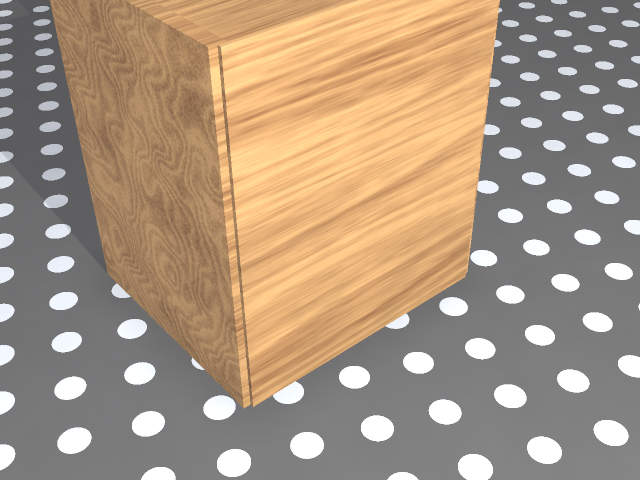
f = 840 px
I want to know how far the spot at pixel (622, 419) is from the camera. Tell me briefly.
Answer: 64.1 centimetres, roughly.
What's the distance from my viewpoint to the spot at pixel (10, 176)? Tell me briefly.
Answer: Roughly 92.6 centimetres from the viewpoint.
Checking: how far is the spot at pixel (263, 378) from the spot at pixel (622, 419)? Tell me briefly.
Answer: Looks like 27.5 centimetres.
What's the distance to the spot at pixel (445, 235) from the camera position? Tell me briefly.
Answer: The depth is 72.3 centimetres.
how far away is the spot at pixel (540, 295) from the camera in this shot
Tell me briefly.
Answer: Depth: 75.6 centimetres.
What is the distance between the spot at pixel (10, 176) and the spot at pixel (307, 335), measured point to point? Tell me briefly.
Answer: Just about 44.8 centimetres.
